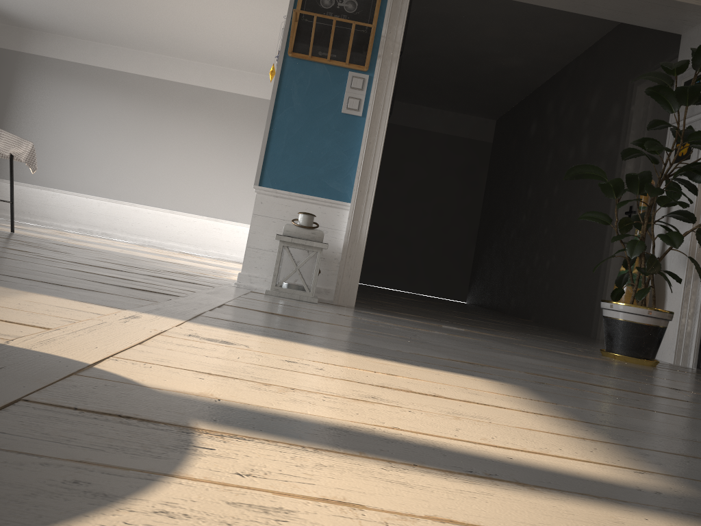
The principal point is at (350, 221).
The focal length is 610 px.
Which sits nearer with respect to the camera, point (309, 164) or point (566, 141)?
point (309, 164)

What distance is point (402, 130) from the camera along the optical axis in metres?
9.78

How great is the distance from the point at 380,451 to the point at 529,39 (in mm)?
6520

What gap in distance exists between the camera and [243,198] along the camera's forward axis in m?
9.57

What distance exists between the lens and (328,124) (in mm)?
3641

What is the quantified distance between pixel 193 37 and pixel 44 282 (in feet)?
23.7

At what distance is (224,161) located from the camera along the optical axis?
959 centimetres

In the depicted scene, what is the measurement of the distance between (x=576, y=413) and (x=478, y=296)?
25.6 ft

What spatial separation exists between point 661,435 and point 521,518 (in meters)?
0.77

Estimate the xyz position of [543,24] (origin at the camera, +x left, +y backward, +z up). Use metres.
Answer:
(-1.97, -6.18, 2.00)

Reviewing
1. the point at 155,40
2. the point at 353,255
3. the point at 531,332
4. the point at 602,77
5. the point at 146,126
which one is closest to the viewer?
the point at 353,255

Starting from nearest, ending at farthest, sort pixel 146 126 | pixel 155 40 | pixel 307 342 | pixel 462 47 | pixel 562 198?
pixel 307 342
pixel 562 198
pixel 462 47
pixel 155 40
pixel 146 126

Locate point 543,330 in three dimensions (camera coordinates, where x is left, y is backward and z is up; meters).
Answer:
(-1.58, -4.94, -0.89)

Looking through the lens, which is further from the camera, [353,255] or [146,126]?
[146,126]

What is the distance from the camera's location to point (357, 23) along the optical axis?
351 centimetres

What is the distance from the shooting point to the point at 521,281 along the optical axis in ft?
23.8

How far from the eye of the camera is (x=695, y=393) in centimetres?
219

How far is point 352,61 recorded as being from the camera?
3668 mm

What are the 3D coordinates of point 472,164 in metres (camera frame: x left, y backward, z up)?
(-1.98, -9.81, 0.92)

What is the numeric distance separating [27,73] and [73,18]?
1.52 metres

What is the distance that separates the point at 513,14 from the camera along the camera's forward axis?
6.07 metres

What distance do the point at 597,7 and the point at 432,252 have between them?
5.96m

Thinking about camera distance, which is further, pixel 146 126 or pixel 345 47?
pixel 146 126
